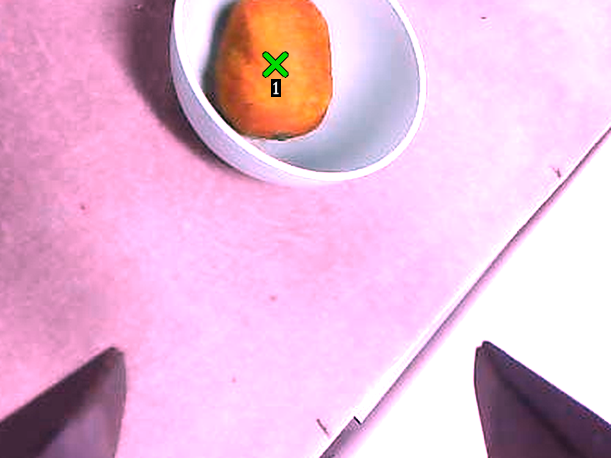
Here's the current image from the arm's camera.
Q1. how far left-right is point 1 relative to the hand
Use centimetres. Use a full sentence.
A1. To be in line with point 1, the fingertips should slide 1.3 cm left.

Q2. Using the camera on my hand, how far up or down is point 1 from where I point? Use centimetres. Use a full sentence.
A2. The up/down move of the end effector in its own frame that lines it up with point 1 is 1.5 cm up.

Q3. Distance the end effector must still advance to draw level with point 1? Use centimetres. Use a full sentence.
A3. Along the tool axis, point 1 sits beyond the tool tip by 20.8 cm.

